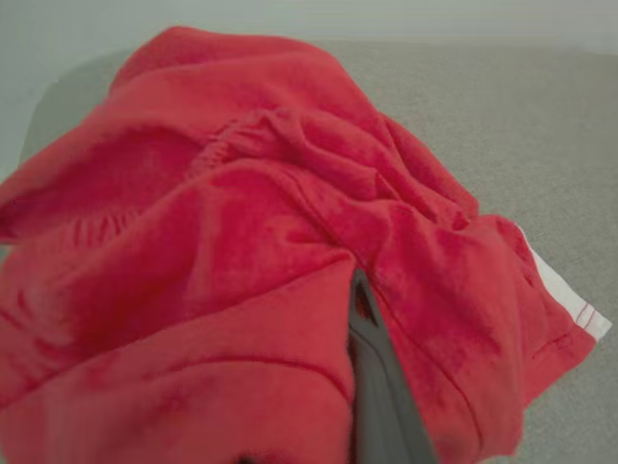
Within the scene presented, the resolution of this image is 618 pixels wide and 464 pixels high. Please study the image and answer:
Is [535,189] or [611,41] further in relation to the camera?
[611,41]

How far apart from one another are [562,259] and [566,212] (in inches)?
1.63

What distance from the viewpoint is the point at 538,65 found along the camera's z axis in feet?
0.974

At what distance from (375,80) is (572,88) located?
21.5 centimetres

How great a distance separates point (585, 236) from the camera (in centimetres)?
18.9

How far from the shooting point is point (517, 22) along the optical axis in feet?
1.532

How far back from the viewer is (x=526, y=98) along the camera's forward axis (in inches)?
10.40

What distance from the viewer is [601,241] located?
188mm

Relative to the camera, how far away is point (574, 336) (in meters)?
0.145

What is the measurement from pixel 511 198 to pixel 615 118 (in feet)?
0.622

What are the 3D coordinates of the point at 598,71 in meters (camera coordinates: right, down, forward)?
(0.323, -0.181, 0.304)

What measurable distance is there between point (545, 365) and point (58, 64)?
21.32 inches

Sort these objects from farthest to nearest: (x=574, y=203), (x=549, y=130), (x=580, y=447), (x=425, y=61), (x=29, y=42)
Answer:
(x=29, y=42) > (x=425, y=61) > (x=549, y=130) > (x=574, y=203) > (x=580, y=447)

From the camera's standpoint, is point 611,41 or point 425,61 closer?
point 425,61

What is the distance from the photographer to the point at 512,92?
266mm

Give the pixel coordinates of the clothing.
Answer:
[224, 244]

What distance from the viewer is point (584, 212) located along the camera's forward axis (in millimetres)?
200

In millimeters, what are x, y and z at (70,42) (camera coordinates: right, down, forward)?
(-267, -212, 364)
